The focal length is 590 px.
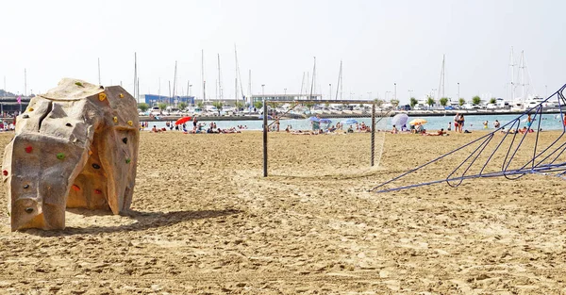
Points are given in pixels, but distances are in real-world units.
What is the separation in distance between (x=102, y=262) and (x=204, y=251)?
48.7 inches

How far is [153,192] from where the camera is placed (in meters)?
12.5

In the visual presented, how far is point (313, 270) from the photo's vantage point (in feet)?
21.1

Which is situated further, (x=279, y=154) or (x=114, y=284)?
(x=279, y=154)

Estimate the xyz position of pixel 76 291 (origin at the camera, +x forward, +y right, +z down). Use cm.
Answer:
(570, -199, 140)

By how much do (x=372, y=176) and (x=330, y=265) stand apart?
8734 mm

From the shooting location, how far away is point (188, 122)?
233 ft

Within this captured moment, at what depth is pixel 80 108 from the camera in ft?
28.9

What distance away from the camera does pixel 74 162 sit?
826 cm

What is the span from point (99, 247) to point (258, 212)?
3.18m

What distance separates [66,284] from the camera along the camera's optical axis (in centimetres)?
593

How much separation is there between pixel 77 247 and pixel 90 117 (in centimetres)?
221

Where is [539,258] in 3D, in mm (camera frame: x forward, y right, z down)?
(6789, 2952, 1283)

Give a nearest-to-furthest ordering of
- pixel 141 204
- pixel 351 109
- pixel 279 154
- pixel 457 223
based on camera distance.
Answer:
1. pixel 457 223
2. pixel 141 204
3. pixel 279 154
4. pixel 351 109

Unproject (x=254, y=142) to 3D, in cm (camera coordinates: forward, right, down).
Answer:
(2905, -142, -23)

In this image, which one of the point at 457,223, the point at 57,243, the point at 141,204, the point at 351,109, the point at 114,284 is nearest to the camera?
the point at 114,284

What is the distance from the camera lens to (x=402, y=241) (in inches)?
306

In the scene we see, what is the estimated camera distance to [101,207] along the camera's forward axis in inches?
391

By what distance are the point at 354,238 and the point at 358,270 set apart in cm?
156

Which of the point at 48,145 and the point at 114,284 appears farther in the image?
the point at 48,145

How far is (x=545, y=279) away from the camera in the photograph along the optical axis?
19.7 feet

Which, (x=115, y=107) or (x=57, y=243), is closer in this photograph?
(x=57, y=243)

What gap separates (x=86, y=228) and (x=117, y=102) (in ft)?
7.07
